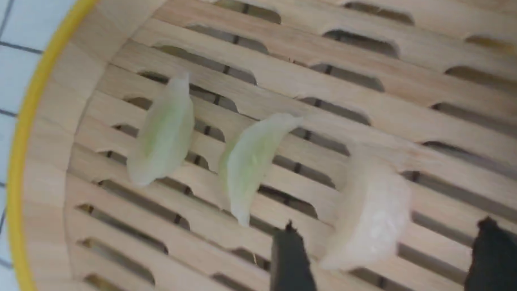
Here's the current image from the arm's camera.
How long is the cream dumpling, as best you can tell?
Answer: 1.7 inches
what is distance of the cream dumpling to the camera
Answer: 7.9 inches
